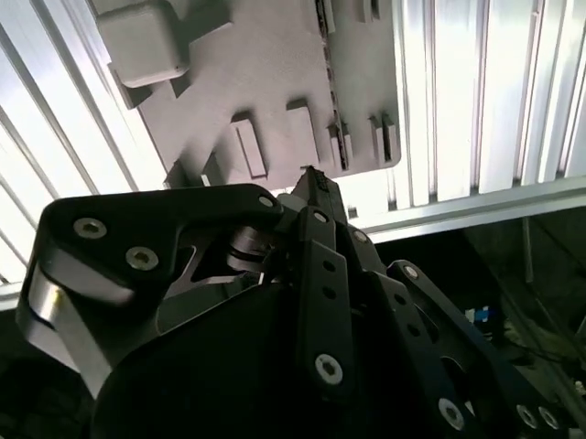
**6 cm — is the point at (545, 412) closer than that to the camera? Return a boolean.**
false

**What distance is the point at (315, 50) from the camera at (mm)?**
~274 mm

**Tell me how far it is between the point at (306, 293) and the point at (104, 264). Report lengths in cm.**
~4.2 cm

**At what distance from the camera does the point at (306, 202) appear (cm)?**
~14.6 cm

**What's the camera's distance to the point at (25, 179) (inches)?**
~13.4 in

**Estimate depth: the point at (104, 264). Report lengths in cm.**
~7.0 cm

